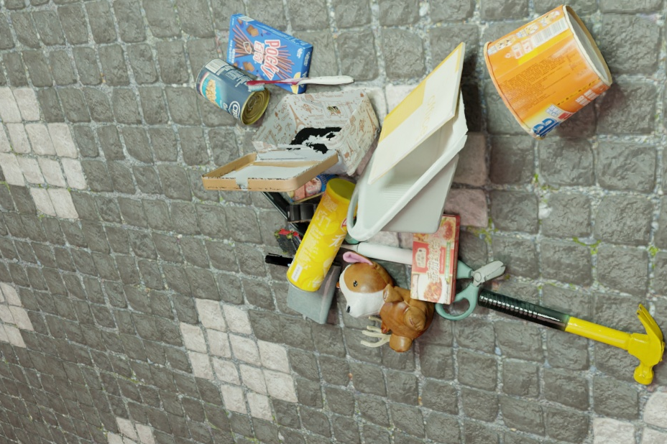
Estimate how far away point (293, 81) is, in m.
1.098
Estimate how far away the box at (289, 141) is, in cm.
103.9
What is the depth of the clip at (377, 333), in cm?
129.0
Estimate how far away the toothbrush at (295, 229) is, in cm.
126.7
